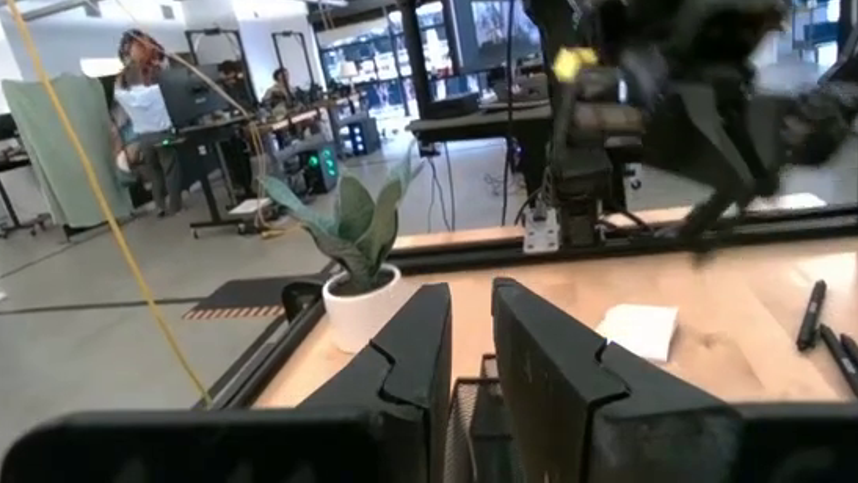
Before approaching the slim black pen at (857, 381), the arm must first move 0.329 metres right and 0.207 metres down.
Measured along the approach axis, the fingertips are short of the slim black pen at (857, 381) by 0.226 metres.
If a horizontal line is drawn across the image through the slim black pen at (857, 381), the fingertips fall above it.
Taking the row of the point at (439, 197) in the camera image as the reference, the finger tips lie below it.
